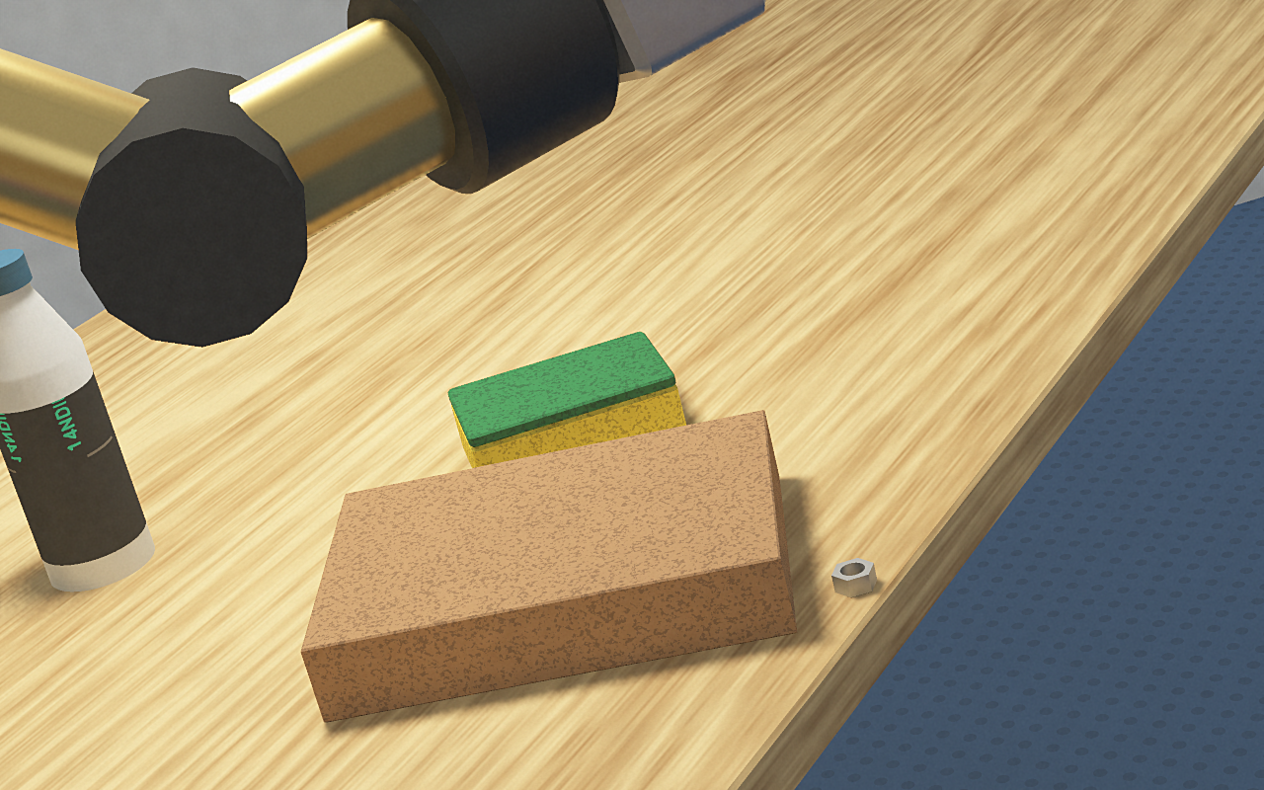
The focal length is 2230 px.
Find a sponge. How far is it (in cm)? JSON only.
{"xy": [568, 402], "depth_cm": 108.3}
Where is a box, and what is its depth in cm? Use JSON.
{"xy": [552, 568], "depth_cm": 92.6}
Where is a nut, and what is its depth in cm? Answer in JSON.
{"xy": [854, 578], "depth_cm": 91.8}
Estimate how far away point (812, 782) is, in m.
2.440
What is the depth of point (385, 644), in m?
0.909
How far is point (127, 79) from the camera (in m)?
3.167
